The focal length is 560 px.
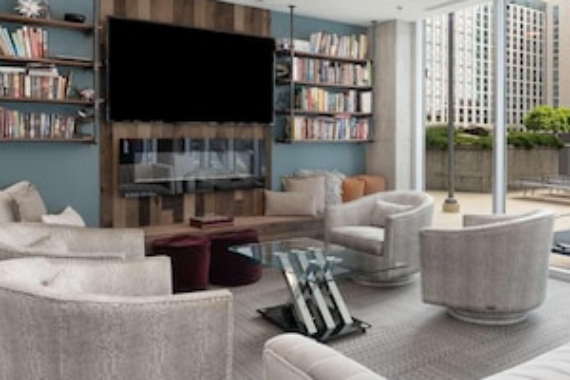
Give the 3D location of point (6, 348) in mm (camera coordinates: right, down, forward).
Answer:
(-999, 575, 2345)

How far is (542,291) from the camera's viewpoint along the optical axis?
3.66 meters

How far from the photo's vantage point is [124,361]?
7.40ft

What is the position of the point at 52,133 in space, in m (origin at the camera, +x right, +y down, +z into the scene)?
(-1.94, -0.50, 5.21)

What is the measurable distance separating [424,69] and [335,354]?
5767mm

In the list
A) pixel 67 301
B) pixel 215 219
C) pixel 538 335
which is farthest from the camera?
pixel 215 219

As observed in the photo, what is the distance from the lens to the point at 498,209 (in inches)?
221

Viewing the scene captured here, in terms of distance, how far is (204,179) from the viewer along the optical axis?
603cm

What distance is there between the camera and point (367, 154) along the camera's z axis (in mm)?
6982

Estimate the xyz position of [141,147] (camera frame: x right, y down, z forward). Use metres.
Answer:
(-1.33, -0.43, 5.70)

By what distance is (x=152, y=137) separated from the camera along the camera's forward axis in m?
5.76

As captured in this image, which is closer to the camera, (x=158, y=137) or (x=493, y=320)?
(x=493, y=320)

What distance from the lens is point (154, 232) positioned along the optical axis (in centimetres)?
543

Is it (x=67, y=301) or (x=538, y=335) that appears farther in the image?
(x=538, y=335)

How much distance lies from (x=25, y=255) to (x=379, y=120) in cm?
451

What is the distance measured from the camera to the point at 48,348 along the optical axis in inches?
88.2

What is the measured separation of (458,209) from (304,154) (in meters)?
2.05

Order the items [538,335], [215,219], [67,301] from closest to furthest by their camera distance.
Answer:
[67,301]
[538,335]
[215,219]

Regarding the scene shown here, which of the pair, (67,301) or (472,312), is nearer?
(67,301)

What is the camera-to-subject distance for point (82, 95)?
5313mm

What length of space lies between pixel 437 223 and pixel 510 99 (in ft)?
5.78

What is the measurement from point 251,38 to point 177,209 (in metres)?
1.94

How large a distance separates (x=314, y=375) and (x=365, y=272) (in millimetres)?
3252
